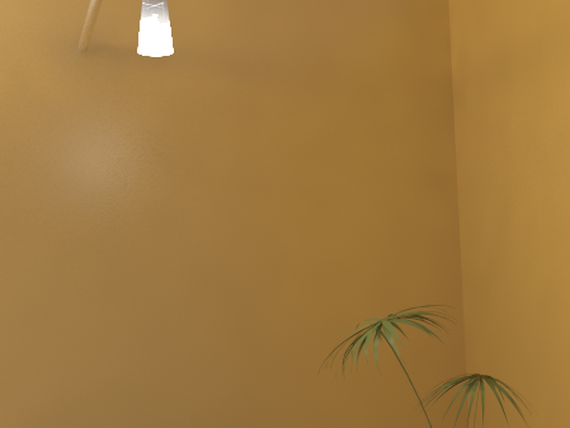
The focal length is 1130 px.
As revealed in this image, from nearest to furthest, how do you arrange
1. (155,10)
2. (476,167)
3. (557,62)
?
1. (155,10)
2. (557,62)
3. (476,167)

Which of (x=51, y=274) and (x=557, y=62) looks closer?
(x=557, y=62)

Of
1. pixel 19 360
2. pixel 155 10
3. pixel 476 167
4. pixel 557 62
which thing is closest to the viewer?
pixel 155 10

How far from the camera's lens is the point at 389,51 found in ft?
27.1

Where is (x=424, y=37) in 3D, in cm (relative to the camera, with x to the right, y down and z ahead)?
(104, -132, 835)

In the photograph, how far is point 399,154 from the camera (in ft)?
26.9

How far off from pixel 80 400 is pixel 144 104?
201cm

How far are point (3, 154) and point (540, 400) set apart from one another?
3820mm

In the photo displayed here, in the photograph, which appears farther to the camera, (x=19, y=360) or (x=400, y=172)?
(x=400, y=172)

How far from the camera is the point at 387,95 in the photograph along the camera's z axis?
8.23 meters

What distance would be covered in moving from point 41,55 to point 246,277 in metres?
2.03

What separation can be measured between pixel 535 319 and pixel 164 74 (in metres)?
3.02

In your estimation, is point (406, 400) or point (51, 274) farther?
point (406, 400)

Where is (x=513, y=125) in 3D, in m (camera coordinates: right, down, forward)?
(1.51, -0.59, 7.35)

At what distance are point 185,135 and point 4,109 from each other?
1.19 meters

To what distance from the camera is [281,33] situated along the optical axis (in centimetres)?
808

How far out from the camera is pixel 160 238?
7.73 m

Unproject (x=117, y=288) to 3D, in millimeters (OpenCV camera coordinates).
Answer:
(-1107, 497, 7634)

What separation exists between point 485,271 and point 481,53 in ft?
5.02

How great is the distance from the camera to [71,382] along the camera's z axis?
24.6 ft

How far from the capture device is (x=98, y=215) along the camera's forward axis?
25.1ft

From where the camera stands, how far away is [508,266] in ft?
24.4

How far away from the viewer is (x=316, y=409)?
7880 millimetres
